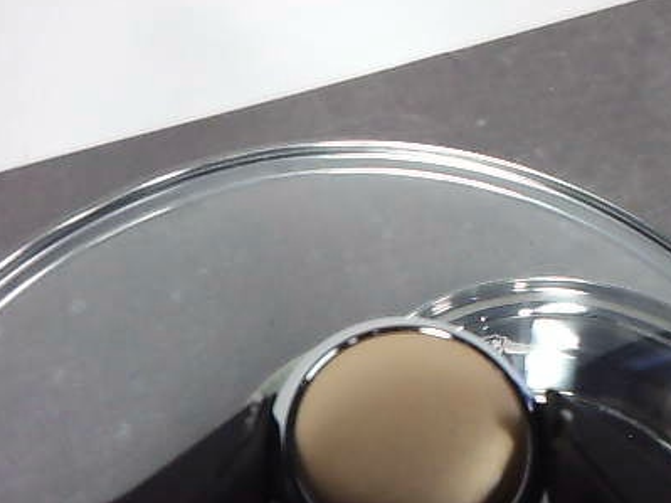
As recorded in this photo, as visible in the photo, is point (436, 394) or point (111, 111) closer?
point (436, 394)

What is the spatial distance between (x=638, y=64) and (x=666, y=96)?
63mm

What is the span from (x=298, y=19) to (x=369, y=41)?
0.08m

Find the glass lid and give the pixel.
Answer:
(78, 347)

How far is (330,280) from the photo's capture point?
201 millimetres

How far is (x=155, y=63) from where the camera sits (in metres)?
0.74

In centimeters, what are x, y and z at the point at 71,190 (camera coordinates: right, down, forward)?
(-24.9, -5.7, 75.6)

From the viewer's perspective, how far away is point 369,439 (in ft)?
0.37

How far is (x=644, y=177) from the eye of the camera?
659 mm

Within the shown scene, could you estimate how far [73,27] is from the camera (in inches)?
27.53

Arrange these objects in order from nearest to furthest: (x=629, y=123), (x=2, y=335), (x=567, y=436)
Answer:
1. (x=567, y=436)
2. (x=2, y=335)
3. (x=629, y=123)

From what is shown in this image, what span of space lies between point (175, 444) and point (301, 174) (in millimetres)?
75

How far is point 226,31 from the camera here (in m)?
0.74

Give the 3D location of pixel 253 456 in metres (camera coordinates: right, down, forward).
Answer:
(-0.012, 0.029, 0.111)

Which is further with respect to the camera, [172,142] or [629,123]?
[172,142]

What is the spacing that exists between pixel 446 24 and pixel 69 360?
0.70 m

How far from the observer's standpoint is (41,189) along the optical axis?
0.77 m

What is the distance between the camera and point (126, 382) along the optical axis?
7.70 inches
